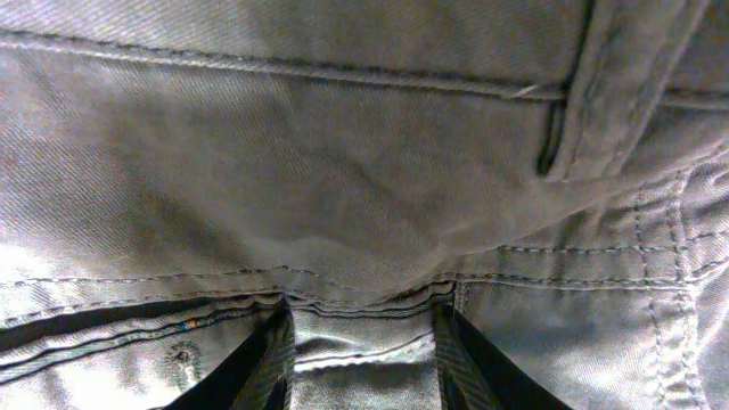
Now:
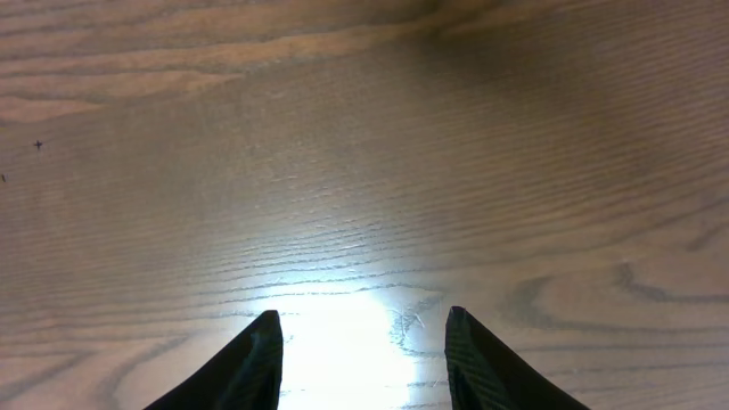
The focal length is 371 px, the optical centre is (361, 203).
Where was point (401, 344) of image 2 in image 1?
out of view
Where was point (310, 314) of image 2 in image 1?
out of view
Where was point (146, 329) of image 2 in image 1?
out of view
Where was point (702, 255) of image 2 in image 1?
out of view
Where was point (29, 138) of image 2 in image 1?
out of view
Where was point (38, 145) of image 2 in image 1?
out of view
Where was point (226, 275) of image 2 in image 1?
out of view
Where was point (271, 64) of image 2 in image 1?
out of view
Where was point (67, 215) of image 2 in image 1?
out of view
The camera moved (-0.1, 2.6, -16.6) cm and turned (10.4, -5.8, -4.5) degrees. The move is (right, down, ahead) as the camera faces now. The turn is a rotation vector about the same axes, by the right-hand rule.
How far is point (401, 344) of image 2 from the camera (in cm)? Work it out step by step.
Same point in image 1: out of view, so can't triangulate
Depth: about 27.6 cm
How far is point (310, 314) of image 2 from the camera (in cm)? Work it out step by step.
Same point in image 1: out of view, so can't triangulate
Depth: about 27.5 cm
